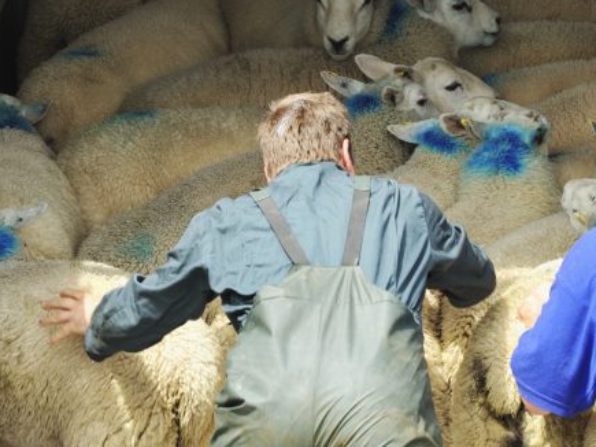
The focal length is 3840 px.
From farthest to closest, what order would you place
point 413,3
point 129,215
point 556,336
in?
point 413,3, point 129,215, point 556,336

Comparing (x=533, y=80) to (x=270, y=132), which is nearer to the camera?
(x=270, y=132)

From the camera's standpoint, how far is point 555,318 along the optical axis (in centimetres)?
1063

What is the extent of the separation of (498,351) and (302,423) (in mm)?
2607

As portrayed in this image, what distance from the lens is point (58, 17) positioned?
19738 millimetres

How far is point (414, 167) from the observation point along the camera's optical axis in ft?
52.6

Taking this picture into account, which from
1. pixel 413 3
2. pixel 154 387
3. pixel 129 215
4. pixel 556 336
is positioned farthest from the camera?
pixel 413 3

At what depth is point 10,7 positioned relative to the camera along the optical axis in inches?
794

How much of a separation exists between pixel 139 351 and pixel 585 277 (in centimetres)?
211

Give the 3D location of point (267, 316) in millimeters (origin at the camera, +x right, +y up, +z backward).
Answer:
(-81, -250, -10389)

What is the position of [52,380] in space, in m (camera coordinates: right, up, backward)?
(-0.82, -0.52, -12.82)

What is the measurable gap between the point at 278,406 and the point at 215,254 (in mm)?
805

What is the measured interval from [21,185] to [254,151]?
46.2 inches

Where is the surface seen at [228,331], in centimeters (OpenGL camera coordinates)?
(-25, -38, -1357)

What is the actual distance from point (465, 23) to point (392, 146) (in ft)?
5.85

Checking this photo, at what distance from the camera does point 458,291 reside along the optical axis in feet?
38.3

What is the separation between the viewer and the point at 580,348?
10.6 meters

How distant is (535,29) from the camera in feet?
61.6

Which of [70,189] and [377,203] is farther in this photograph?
[70,189]

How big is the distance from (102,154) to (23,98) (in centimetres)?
137

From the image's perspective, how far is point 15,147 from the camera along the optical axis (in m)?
16.4

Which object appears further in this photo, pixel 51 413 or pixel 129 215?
pixel 129 215

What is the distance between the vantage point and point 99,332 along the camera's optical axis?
11.3 m
